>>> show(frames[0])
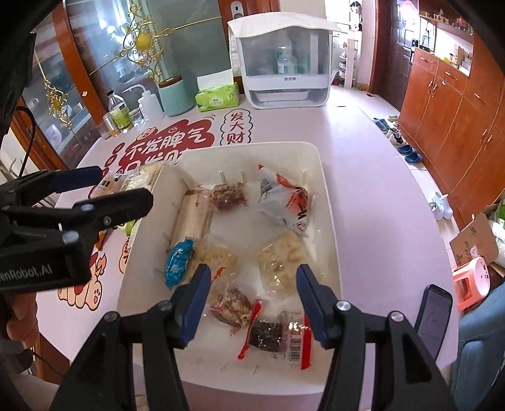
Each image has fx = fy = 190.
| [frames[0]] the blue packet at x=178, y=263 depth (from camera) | 10 inches. |
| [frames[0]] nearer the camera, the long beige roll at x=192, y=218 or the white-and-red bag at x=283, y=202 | The white-and-red bag. |
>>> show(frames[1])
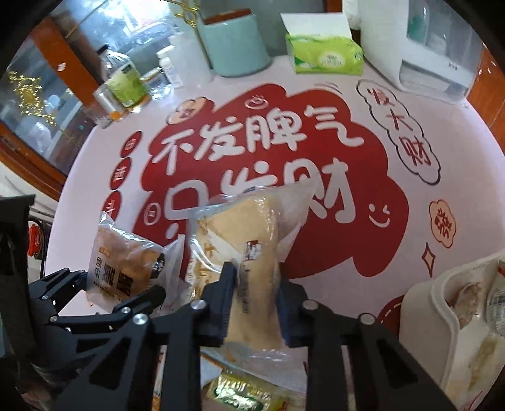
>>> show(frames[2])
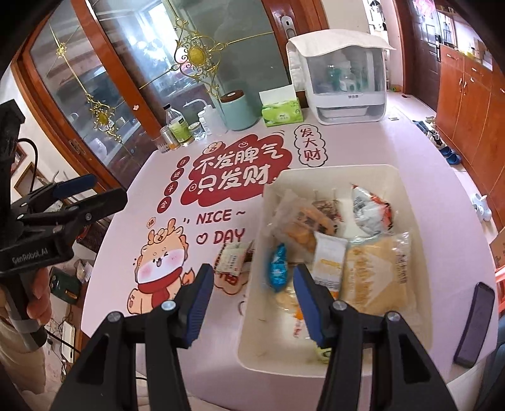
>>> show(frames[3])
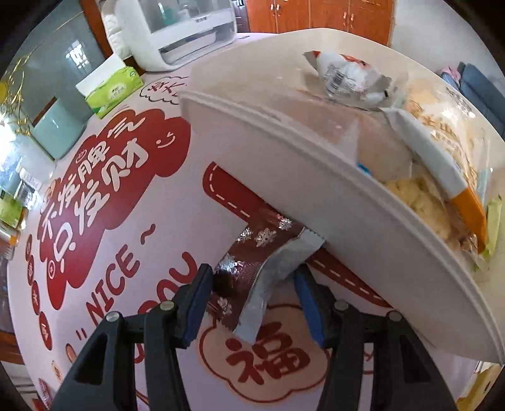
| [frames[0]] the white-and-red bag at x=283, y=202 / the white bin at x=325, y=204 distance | 2 inches. |
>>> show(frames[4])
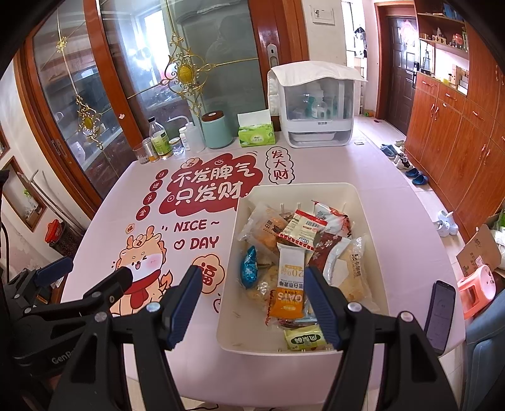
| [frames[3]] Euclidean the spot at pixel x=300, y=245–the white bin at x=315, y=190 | 2 inches. |
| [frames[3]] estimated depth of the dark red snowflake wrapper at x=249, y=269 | 4 inches. |
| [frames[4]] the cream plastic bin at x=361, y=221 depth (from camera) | 13 inches. |
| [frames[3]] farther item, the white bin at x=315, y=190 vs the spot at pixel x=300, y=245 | The spot at pixel x=300, y=245. |
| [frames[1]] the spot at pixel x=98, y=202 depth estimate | 10 inches. |
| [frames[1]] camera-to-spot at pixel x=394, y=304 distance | 5 inches. |
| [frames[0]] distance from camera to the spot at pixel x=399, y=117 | 56 inches. |
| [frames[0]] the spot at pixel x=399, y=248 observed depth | 10 inches. |
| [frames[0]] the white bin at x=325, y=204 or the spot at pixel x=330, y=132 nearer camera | The white bin at x=325, y=204. |
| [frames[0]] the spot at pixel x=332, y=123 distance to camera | 17 inches. |
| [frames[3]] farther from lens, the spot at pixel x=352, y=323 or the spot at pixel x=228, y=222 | The spot at pixel x=228, y=222. |
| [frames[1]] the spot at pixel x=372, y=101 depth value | 8 inches. |
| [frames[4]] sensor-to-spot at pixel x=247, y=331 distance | 12 inches. |
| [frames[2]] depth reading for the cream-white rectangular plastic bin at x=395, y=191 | 11 inches. |
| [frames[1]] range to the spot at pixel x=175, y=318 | 3 inches. |
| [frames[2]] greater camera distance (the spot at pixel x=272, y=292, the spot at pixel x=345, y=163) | The spot at pixel x=345, y=163. |
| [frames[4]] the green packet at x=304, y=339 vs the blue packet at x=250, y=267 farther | The blue packet. |
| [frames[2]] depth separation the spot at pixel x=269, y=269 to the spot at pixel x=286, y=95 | 10 inches. |
